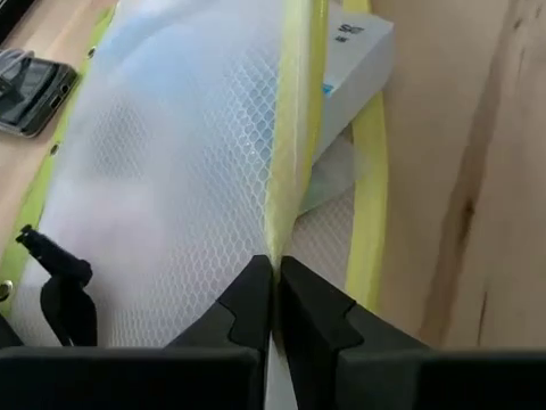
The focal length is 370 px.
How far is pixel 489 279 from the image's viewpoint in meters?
0.15

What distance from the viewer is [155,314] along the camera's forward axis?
155 mm

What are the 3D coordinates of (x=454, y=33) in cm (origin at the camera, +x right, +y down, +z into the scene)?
(9.9, -9.4, 20.9)

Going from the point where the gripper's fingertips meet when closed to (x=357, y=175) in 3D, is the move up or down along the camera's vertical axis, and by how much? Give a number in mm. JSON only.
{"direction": "up", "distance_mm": 33}

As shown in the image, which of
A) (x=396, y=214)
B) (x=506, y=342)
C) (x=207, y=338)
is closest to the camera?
(x=207, y=338)

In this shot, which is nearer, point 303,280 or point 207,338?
point 207,338

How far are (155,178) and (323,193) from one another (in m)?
0.08

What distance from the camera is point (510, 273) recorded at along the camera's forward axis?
0.15m

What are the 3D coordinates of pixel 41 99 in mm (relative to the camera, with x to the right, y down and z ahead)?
(-195, -89, 292)

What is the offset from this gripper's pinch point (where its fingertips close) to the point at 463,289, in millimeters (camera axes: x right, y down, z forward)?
(74, 13, 40)

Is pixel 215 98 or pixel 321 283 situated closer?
pixel 321 283

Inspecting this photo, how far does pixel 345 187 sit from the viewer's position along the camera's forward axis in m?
0.17

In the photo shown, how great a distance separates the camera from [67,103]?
29.4cm

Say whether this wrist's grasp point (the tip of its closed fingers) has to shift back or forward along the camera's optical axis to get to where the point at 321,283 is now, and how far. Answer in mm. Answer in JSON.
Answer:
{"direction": "back", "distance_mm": 24}

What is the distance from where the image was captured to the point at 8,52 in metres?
0.32

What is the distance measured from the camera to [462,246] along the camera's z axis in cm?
15.7

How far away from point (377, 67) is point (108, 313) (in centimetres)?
17.2

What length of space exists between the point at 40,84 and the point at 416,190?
0.31m

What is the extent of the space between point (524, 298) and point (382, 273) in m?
0.05

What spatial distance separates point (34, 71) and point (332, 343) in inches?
14.43

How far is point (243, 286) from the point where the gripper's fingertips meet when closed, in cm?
3.0

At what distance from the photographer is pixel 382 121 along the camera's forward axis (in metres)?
0.18

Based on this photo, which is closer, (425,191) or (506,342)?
(506,342)

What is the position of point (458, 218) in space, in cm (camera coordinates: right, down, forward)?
(7.9, 0.6, 16.3)

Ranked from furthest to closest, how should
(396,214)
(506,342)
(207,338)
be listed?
(396,214), (506,342), (207,338)

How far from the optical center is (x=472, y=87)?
19.0 cm

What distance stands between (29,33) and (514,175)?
467mm
